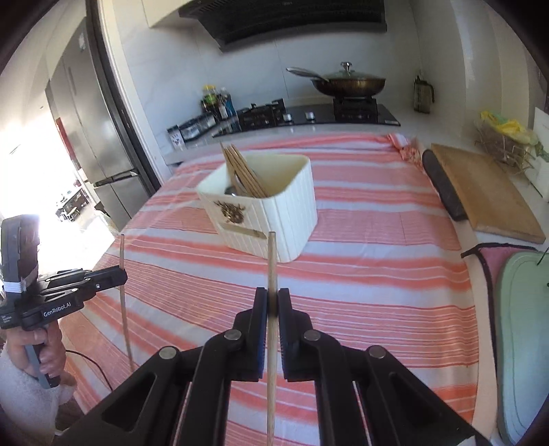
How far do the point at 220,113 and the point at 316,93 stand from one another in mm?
566

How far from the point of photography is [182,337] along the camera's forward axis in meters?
0.267

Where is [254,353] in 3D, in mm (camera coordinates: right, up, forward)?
(-6, -45, 72)

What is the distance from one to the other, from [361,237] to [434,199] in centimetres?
21.4

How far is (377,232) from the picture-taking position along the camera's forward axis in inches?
12.68

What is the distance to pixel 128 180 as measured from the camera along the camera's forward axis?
96.7 cm

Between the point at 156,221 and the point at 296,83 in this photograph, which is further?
the point at 296,83

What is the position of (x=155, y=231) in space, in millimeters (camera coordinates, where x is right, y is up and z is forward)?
(-295, 15, 483)

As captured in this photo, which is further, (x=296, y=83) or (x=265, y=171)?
(x=296, y=83)

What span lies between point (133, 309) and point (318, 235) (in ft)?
1.208

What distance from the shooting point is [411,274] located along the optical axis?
0.830ft

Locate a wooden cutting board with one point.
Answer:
(480,189)

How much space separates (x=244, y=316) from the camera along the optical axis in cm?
9.4

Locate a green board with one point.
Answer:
[525, 343]

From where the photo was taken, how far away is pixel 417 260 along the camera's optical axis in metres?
0.261

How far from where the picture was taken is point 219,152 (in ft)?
2.386

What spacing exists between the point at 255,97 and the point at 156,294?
1184mm

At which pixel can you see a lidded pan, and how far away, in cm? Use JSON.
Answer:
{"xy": [350, 82], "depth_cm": 56.0}

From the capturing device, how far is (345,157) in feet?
1.764
